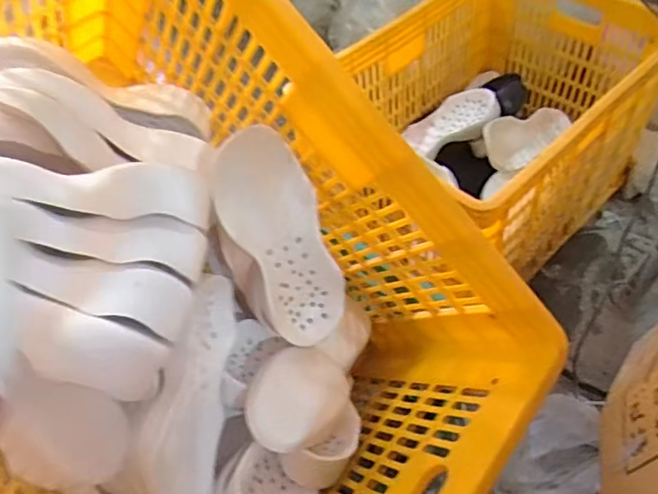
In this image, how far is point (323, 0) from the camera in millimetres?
1673

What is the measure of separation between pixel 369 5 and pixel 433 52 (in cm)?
31.7

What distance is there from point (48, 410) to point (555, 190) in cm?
88.8

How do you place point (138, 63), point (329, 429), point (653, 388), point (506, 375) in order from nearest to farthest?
1. point (653, 388)
2. point (506, 375)
3. point (329, 429)
4. point (138, 63)

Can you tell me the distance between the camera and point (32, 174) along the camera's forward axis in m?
0.506

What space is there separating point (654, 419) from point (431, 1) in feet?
3.271

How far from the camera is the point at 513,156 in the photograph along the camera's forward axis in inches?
47.88

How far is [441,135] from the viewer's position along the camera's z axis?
1.249 metres

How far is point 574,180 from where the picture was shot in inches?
41.21

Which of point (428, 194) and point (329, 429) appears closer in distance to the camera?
point (428, 194)

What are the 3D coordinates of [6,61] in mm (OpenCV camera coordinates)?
(-353, -203, 605)

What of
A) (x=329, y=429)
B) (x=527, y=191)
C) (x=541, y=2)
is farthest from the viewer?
(x=541, y=2)

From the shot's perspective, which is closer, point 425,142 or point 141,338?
point 141,338

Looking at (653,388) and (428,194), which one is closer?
(653,388)

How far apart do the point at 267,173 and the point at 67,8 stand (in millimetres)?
318

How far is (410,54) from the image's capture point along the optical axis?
1.201 m

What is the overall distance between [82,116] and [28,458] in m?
0.348

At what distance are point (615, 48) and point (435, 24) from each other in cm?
38.7

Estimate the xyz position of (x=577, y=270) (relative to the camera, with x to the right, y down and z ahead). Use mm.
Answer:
(532, 50, 1158)

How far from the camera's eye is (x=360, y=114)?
512 mm

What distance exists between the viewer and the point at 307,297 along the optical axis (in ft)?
2.244

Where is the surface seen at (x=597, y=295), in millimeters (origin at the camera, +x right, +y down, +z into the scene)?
(551, 99, 1110)

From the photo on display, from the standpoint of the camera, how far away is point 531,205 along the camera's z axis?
0.921m
